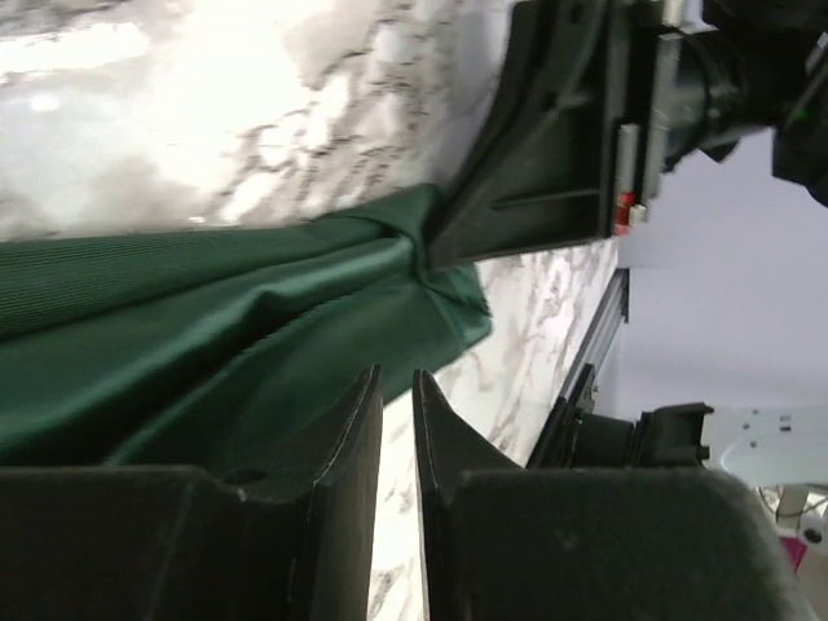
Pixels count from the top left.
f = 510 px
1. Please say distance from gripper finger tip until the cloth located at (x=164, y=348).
6.2 cm
